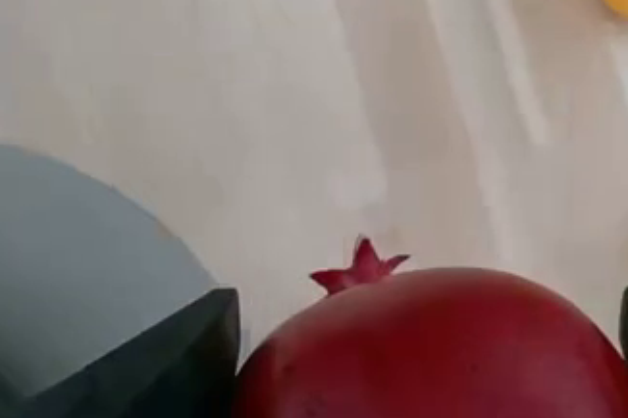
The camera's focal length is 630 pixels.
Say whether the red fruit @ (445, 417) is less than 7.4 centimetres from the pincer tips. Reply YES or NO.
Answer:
YES
